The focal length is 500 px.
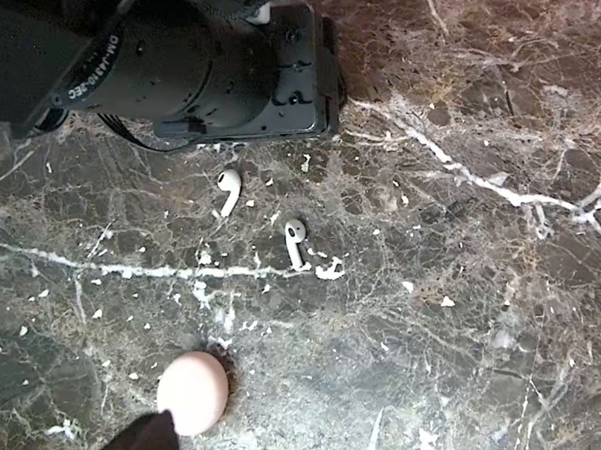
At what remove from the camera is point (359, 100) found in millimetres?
360

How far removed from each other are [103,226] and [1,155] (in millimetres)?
127

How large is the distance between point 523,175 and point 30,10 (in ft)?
0.874

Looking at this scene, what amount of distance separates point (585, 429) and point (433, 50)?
0.249 meters

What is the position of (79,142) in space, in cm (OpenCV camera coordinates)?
(-17.6, -6.8, 46.8)

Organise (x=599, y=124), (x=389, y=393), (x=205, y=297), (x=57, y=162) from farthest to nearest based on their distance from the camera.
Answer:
(x=57, y=162)
(x=205, y=297)
(x=389, y=393)
(x=599, y=124)

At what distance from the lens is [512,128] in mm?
310

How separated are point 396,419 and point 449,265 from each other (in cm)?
9.8

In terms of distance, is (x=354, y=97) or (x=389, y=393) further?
(x=354, y=97)

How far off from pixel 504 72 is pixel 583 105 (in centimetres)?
5.7

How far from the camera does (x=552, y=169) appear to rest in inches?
11.70

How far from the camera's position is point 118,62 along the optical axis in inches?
7.74

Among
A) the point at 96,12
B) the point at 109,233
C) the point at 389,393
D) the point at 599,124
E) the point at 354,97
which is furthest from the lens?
the point at 109,233

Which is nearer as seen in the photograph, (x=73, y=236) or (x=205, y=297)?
(x=205, y=297)

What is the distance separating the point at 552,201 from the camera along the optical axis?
29.7cm

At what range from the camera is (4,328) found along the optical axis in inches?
18.99

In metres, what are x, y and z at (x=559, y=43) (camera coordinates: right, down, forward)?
(0.174, -0.114, 0.298)

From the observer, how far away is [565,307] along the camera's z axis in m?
0.291

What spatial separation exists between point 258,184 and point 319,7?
13.6 cm

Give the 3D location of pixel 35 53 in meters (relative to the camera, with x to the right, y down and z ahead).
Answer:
(-0.076, -0.050, 0.168)

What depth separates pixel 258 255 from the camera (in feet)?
1.271

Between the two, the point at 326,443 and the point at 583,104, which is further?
the point at 326,443

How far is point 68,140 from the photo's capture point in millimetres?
473
